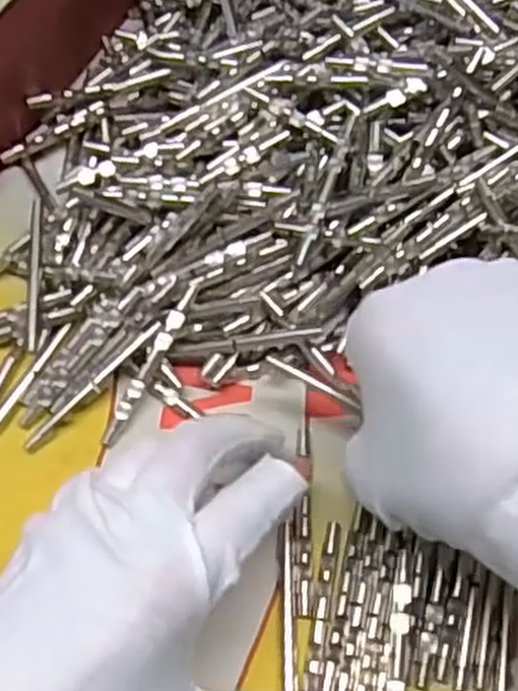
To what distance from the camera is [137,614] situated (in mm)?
207

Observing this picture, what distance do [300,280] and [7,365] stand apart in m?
0.121

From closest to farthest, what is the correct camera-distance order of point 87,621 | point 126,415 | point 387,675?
point 87,621, point 387,675, point 126,415

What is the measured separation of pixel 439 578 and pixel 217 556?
87 millimetres

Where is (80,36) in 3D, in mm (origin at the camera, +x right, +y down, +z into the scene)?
(-87, -152, 399)

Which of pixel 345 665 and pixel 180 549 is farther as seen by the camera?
pixel 345 665

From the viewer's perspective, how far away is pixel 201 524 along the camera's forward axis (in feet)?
0.746

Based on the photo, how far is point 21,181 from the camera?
368 mm

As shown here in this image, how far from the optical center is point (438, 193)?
12.00 inches

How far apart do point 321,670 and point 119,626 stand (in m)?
0.084

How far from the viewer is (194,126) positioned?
333 mm

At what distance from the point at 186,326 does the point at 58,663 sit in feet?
0.482

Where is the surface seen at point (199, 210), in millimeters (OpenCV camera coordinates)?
(-23, -52, 314)

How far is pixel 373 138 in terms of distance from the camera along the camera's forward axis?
0.307m

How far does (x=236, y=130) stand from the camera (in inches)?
12.81

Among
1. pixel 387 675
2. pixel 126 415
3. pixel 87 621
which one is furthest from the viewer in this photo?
pixel 126 415

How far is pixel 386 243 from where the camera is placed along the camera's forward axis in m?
0.302

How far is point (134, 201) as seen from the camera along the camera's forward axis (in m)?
0.322

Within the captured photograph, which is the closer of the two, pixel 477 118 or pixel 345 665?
pixel 345 665

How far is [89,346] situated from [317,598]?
0.128 metres

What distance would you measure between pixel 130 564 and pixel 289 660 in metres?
0.079

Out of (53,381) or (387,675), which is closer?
(387,675)

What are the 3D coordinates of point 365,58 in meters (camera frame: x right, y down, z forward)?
(0.043, -0.116, 0.326)
